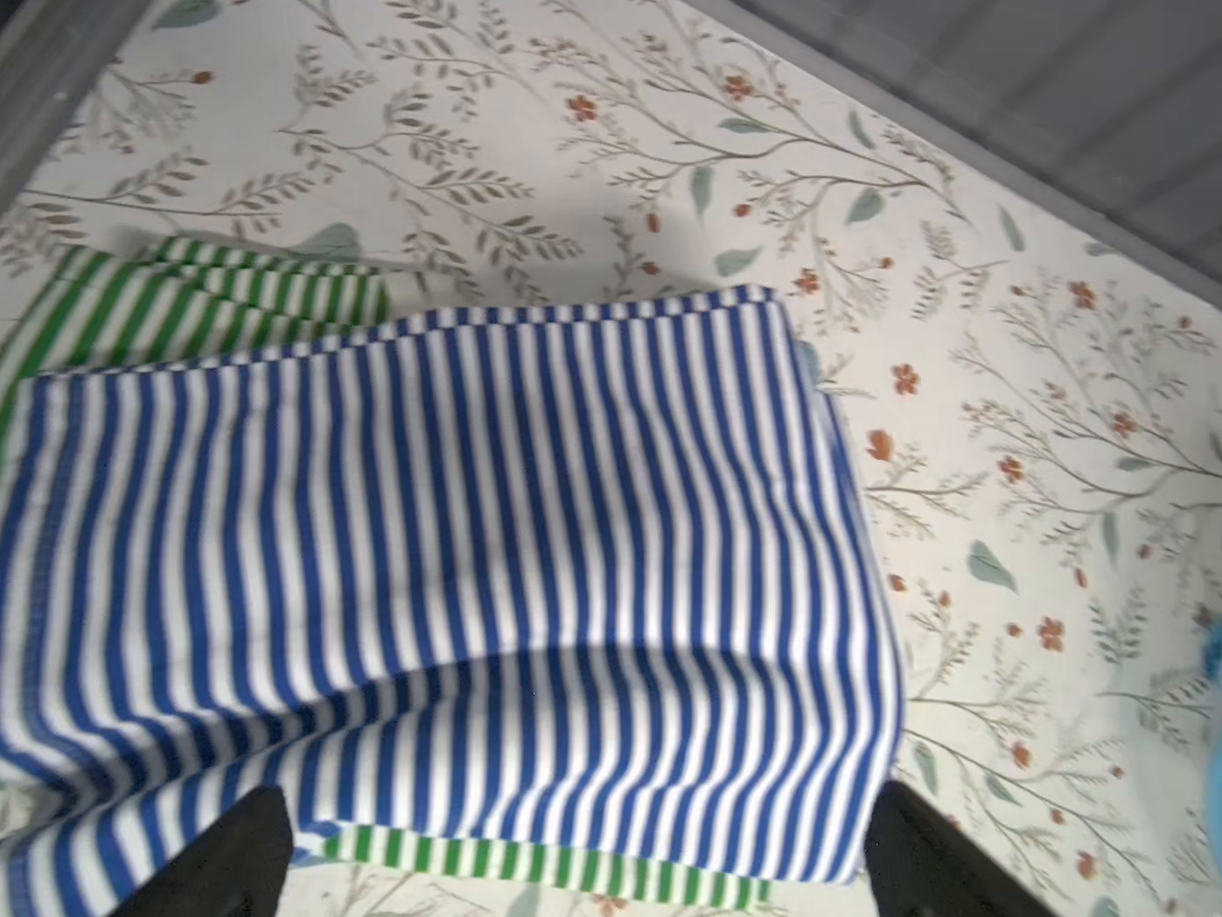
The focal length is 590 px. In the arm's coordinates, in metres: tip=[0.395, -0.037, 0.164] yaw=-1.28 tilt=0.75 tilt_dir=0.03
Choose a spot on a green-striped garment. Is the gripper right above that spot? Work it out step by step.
Green-striped garment: at (244, 294)
Where the gripper would land: (512, 741)
Offset right in the picture ~ -0.099 m
Offset up in the picture ~ 0.146 m
Picture right, in the arm's axes = (cos(yaw), sin(yaw)) = (cos(-1.28), sin(-1.28)) = (0.287, -0.958)
Picture up, in the arm's axes = (-sin(yaw), cos(yaw)) = (0.958, 0.287)
Move = offset right * picture right + offset up * picture up = -0.099 * (0.287, -0.958) + 0.146 * (0.958, 0.287) = (0.111, 0.137) m
New position = tip + move = (0.395, -0.037) + (0.111, 0.137) = (0.506, 0.100) m
Length of the move = sqrt(0.111**2 + 0.137**2) = 0.176 m
Lined up (within 0.02 m)? 0.176 >= 0.02, so no
